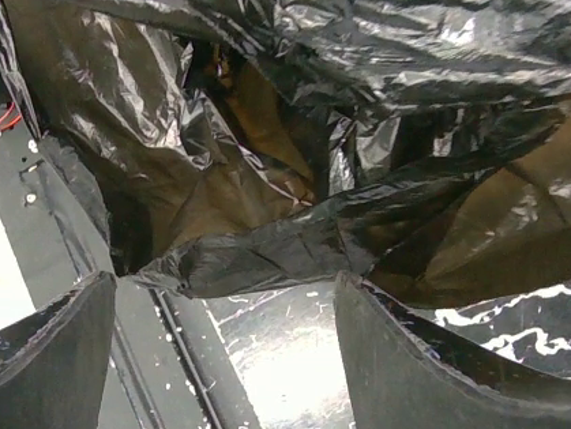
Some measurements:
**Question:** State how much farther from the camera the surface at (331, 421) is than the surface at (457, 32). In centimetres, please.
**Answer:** approximately 32 cm

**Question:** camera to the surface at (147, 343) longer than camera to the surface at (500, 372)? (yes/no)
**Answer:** yes

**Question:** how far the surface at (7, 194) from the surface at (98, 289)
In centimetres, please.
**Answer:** approximately 47 cm

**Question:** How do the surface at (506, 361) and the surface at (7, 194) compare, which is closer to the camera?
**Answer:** the surface at (506, 361)

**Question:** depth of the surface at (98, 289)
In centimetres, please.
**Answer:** approximately 12 cm

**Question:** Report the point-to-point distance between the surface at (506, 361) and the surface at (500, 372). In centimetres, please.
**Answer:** approximately 1 cm

